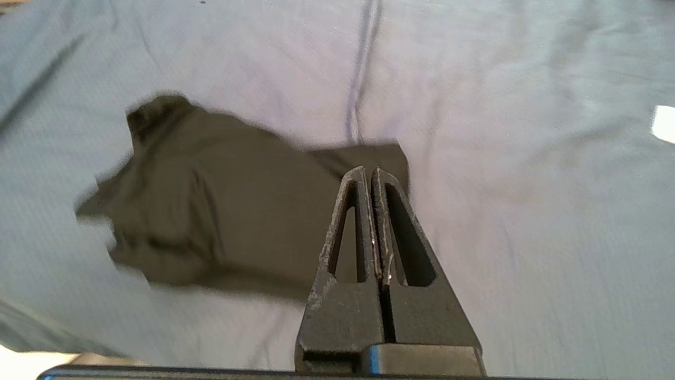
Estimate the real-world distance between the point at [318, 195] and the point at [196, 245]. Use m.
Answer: around 0.135 m
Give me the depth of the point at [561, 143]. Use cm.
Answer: around 41.5 cm
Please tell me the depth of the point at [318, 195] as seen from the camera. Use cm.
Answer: around 36.6 cm
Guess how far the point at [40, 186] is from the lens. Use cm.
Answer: around 41.0 cm
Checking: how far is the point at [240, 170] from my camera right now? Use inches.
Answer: around 15.2 in
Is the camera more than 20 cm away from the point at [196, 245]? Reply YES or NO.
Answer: YES
